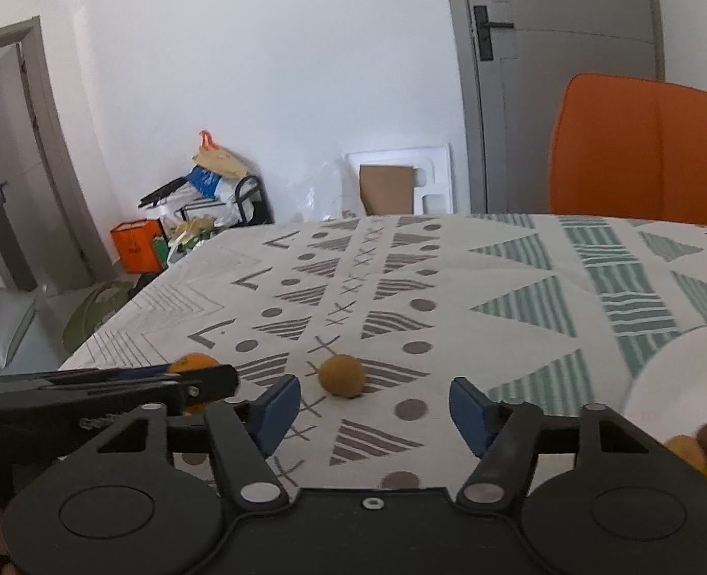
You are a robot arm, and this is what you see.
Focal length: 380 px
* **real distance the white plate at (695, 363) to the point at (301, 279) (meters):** 0.32
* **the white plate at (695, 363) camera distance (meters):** 0.14
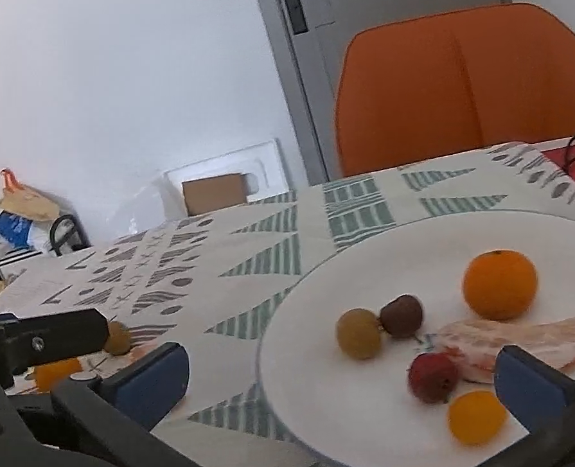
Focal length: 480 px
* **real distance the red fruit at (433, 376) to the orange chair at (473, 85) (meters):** 0.66
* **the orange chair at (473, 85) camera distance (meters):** 0.73
